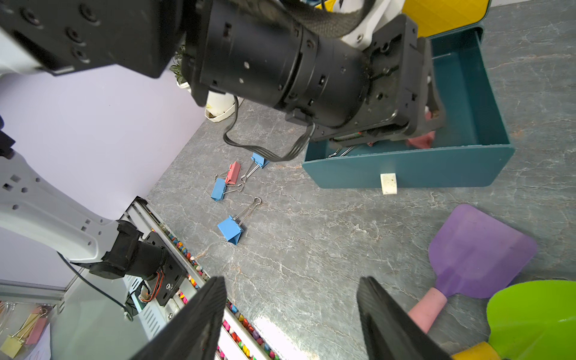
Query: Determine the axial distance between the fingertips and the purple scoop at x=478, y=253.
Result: Approximately 10.5 centimetres.
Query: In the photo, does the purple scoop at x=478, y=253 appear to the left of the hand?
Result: No
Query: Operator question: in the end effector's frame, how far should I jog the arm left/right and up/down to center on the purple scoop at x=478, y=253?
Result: 21.1 centimetres right; 8.6 centimetres down.
